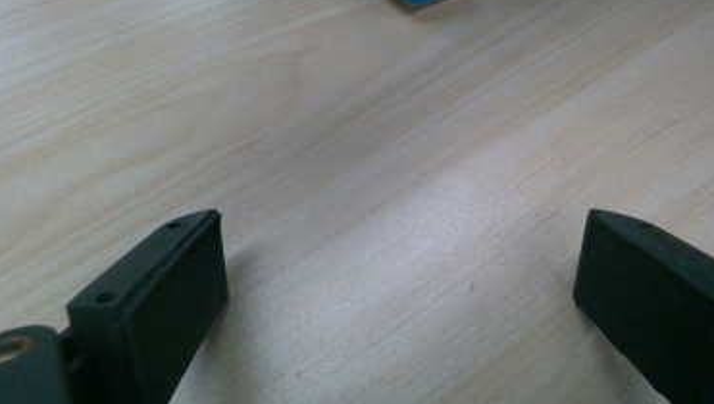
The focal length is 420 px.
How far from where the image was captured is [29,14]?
152 mm

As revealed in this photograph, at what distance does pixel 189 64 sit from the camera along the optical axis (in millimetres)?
140

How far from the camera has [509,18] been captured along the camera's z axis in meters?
0.152

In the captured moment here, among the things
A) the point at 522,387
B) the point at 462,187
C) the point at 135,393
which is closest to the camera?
the point at 135,393

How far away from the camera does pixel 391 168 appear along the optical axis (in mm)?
121

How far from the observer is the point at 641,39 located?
14.7 cm

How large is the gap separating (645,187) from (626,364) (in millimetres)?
52

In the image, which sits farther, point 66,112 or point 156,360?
point 66,112

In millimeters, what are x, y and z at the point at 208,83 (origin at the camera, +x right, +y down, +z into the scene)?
(-48, -39, 136)

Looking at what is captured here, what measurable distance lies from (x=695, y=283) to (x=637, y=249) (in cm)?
1.1

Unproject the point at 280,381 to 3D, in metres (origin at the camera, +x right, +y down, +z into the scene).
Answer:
(-0.017, 0.041, 0.094)

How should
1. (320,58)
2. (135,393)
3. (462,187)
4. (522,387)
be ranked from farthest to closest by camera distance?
(320,58) → (462,187) → (522,387) → (135,393)

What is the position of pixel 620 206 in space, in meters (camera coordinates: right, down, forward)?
(0.074, 0.001, 0.116)

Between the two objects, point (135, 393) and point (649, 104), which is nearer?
point (135, 393)

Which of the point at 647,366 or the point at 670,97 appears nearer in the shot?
the point at 647,366

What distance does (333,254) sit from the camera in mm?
109

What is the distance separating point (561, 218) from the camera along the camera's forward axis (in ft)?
0.374

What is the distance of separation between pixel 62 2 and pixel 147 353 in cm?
15.5

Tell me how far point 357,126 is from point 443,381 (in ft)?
0.247

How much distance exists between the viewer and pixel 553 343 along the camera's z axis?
0.098 metres

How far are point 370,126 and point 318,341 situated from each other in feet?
0.214

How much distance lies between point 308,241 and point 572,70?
0.106 metres

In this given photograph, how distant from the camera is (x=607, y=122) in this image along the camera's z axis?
0.130 m
